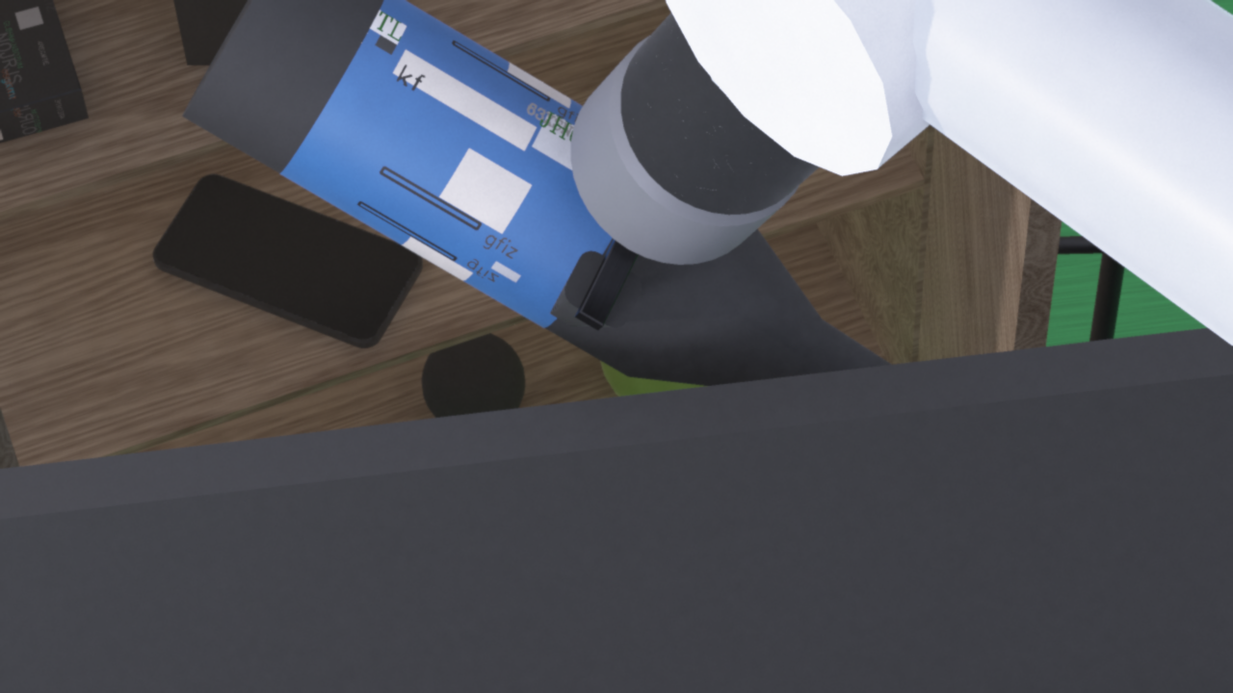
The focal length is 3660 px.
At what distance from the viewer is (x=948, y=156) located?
2.005 m

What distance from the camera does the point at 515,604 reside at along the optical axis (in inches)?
52.67

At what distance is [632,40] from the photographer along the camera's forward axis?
221.8 cm

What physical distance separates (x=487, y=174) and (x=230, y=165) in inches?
36.11

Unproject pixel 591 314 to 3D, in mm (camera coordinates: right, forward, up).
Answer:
(-8, 1235, 11)

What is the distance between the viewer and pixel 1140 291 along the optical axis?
241.7cm

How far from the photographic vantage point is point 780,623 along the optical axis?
1.374 metres

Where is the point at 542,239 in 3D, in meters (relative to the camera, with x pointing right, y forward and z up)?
(-0.026, 1.286, 0.038)

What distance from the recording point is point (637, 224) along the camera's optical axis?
1.226m

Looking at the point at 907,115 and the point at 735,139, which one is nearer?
the point at 907,115

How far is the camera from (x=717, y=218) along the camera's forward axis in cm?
121.1

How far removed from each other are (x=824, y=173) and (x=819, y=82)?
1097 mm

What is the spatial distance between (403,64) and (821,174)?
0.905 metres

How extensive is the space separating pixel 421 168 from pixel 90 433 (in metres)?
0.840

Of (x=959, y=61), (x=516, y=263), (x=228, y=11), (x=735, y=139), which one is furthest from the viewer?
(x=228, y=11)

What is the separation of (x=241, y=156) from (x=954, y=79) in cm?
119.2

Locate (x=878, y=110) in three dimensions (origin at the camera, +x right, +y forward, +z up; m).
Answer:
(0.075, 1.049, 0.068)

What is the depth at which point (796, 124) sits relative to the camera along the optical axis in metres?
1.094

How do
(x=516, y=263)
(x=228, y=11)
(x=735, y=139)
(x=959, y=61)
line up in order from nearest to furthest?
(x=959, y=61) → (x=735, y=139) → (x=516, y=263) → (x=228, y=11)

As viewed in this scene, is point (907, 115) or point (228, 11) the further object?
point (228, 11)

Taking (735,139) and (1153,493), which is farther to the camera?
(1153,493)

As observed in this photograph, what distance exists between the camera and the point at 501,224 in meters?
1.284

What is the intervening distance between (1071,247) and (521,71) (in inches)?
14.68
